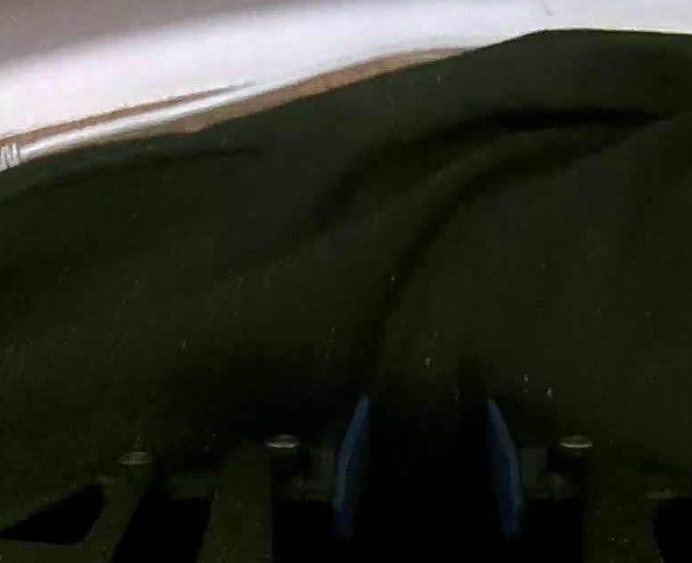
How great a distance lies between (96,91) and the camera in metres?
0.31

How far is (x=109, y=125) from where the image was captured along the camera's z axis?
297mm

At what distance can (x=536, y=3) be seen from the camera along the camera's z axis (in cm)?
33.8

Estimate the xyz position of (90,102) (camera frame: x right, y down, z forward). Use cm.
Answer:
(-12.9, -8.7, 31.4)

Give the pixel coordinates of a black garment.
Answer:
(593,227)

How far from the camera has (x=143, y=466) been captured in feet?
0.31

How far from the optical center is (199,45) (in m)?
0.31

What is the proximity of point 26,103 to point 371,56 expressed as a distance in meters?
0.17

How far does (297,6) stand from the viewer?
31.1cm

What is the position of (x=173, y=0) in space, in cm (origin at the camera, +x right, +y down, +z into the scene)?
(-8.4, -13.0, 29.3)

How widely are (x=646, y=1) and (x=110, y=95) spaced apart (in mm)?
306

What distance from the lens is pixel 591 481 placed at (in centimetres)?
8.6

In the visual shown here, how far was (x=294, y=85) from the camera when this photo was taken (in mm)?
306
